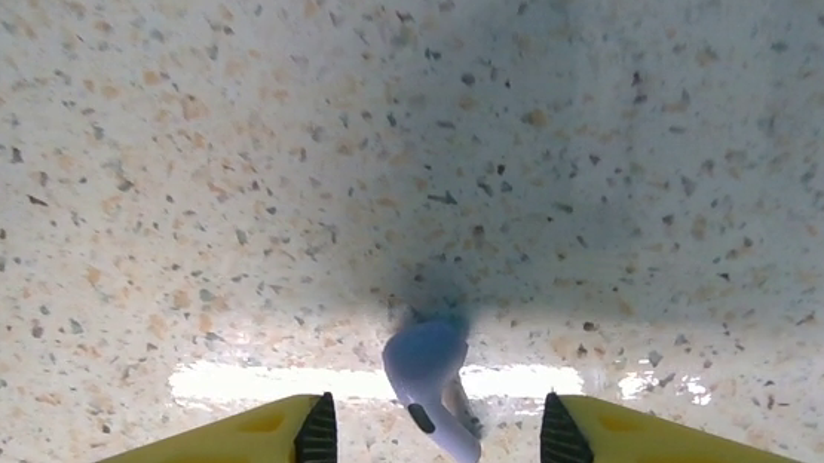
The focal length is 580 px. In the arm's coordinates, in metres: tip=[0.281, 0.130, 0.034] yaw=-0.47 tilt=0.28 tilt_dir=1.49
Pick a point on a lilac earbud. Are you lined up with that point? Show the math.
Lilac earbud: pixel (429, 388)
Spot straight below the gripper: (446, 377)
Error right in the image ≈ -0.003 m
Error up in the image ≈ -0.001 m
Image right, in the arm's axes = (cos(yaw), sin(yaw)) = (cos(-0.47), sin(-0.47)) = (0.892, -0.453)
Image up, in the arm's axes = (-sin(yaw), cos(yaw)) = (0.453, 0.892)
Move = error right · image right + error up · image up = -0.003 · (0.892, -0.453) + (-0.001) · (0.453, 0.892) = (-0.003, 0.000) m
Target = tip + move = (0.281, 0.130) + (-0.003, 0.000) = (0.278, 0.130) m
Length of the move = √((-0.003)² + 0.000²) = 0.003 m
Lined up (within 0.02 m)? 0.003 < 0.02, so yes
